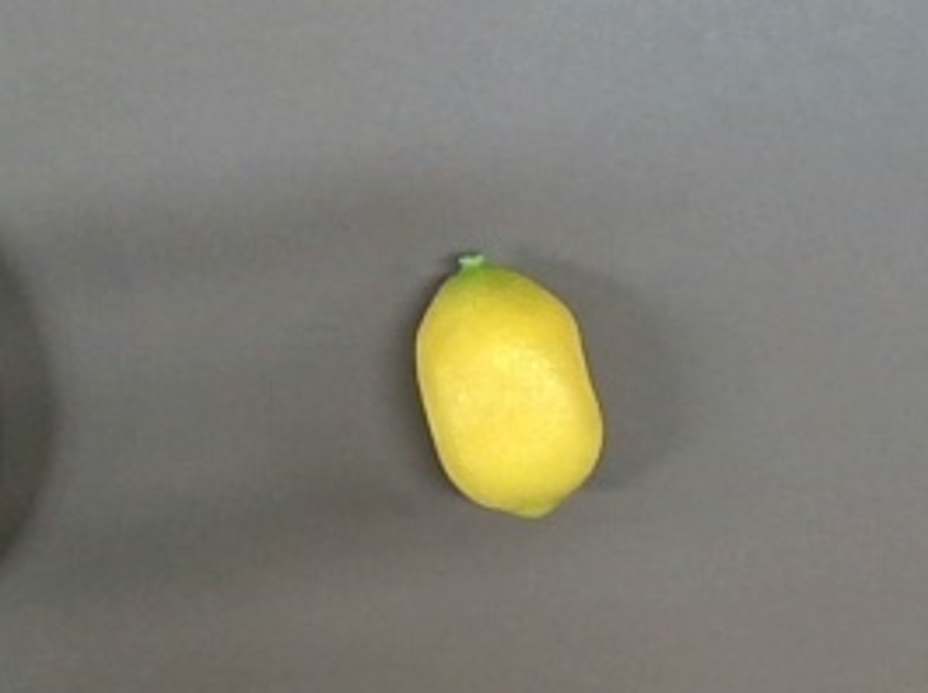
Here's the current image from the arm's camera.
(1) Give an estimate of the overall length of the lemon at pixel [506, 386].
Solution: 92 mm
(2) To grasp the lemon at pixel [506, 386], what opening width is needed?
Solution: 57 mm
